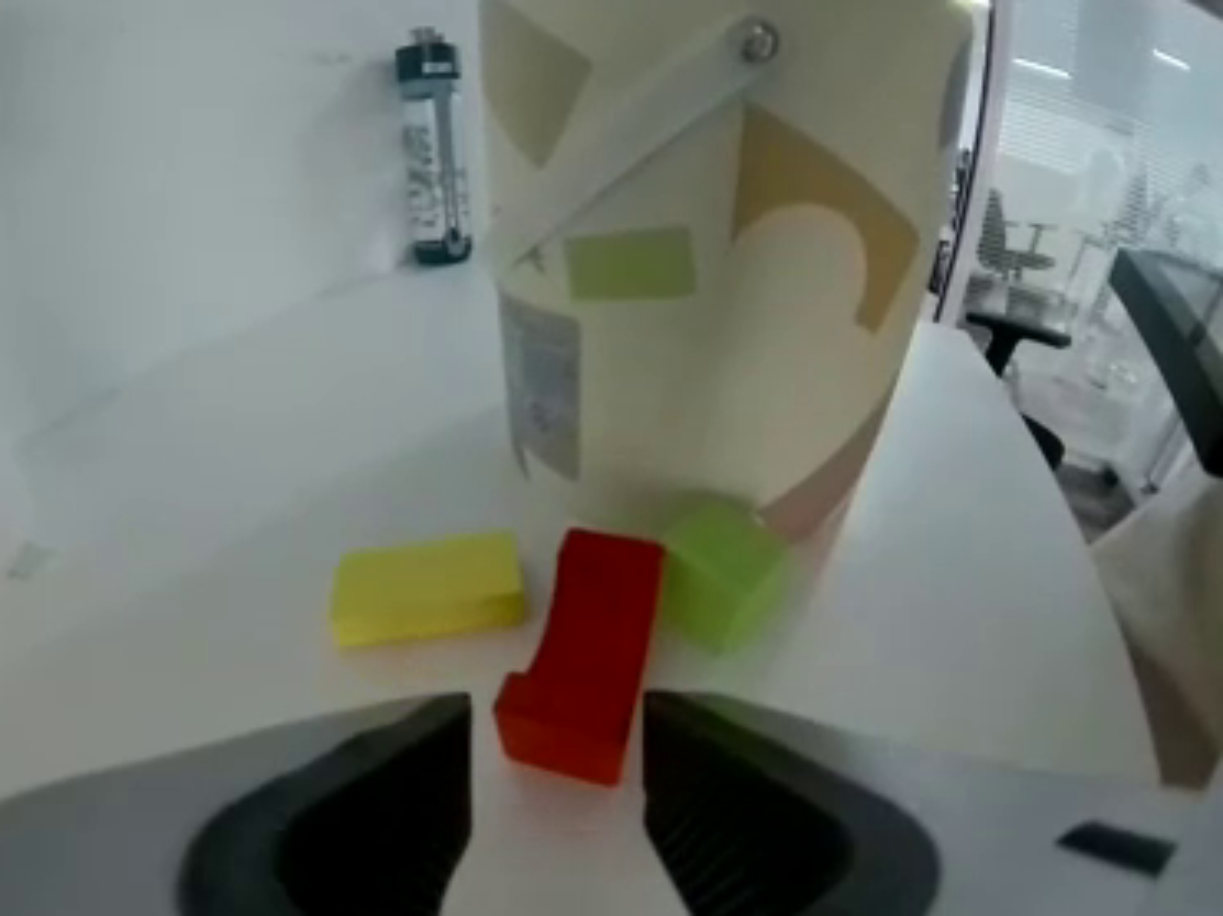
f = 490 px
Okay, the yellow flat block near (x=423, y=594) versus the cream paper bucket near (x=716, y=245): which one's closer to the camera?
Answer: the cream paper bucket
Give the true size of the yellow flat block near (x=423, y=594) along its longest axis.
Answer: 0.061 m
need distance the white worktop near (x=159, y=574) to the cream paper bucket near (x=716, y=245)
Answer: 0.234 m
Could you tell me whether the yellow flat block near (x=423, y=594) would fit into a gap 0.06 m wide? Answer yes or no.
Answer: yes
